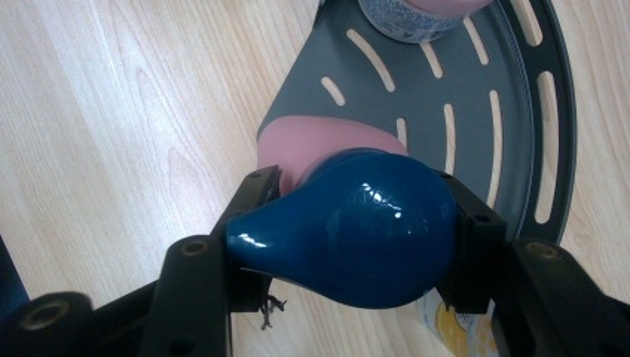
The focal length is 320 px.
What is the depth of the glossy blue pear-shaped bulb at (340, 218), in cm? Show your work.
Real size ≈ 4.4 cm
Opposite edges: (281, 198), (451, 256)
Size in the image = sqrt((451 - 281)^2 + (256 - 198)^2) = 180 px
Depth = focal length * real size / size in the image = 320 * 4.4 / 180 = 7.8 cm
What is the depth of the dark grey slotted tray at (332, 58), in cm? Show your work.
Real size ≈ 20.0 cm
Opposite edges: (314, 28), (575, 138)
Size in the image = sqrt((575 - 314)^2 + (138 - 28)^2) = 283 px
Depth = focal length * real size / size in the image = 320 * 20.0 / 283 = 22.6 cm
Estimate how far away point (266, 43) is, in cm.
23.5
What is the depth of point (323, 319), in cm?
24.6
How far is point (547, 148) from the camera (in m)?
0.255
